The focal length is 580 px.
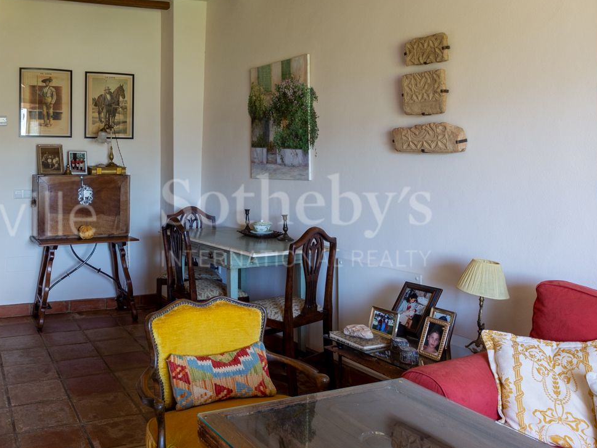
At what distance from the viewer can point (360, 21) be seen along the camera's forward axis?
152 inches

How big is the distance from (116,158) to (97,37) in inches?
47.5

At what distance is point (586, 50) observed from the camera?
2717 millimetres

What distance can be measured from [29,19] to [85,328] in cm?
295

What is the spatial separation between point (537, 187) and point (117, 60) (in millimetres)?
4178

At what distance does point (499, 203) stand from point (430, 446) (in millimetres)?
1641

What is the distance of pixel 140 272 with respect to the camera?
5858 mm

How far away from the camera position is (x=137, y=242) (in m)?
5.80

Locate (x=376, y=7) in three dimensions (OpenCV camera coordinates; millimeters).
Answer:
(448, -1343, 3746)

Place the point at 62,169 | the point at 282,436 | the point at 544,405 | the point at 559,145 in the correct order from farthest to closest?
the point at 62,169 → the point at 559,145 → the point at 544,405 → the point at 282,436

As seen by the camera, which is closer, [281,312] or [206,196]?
[281,312]

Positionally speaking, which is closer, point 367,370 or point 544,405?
point 544,405

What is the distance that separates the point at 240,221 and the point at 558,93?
2.88 m

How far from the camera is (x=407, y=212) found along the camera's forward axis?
3.59 metres

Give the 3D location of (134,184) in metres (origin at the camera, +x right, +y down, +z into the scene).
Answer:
(-1.70, -0.41, 5.75)

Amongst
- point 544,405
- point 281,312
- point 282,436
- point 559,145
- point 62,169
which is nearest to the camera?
point 282,436

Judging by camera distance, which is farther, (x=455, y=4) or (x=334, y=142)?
(x=334, y=142)

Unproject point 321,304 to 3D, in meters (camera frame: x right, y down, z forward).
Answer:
(0.14, 0.57, 4.23)

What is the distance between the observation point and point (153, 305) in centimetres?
586

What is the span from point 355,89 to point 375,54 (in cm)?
25

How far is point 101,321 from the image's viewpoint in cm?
524

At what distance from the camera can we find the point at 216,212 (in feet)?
17.9

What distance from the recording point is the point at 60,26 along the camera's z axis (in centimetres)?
525
